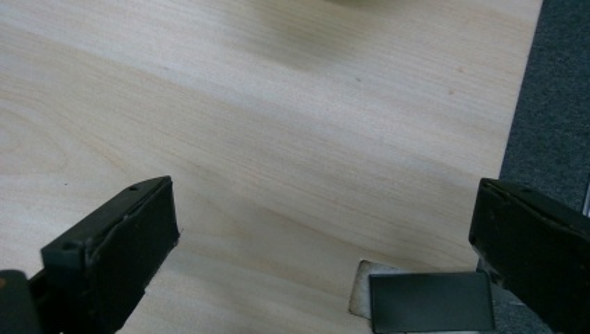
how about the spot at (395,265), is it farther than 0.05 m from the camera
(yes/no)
yes
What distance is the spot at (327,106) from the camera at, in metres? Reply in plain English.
Relative to the camera, the spot at (327,106) sits at a depth of 0.126 m.
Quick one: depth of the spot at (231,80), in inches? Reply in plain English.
The camera sees the spot at (231,80) at a depth of 5.1 in.
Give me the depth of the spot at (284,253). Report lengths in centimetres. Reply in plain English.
The spot at (284,253) sits 11.7 cm from the camera.
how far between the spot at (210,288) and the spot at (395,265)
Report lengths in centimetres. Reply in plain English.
The spot at (210,288) and the spot at (395,265) are 7.2 cm apart.
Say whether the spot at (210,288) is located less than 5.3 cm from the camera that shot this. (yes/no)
no
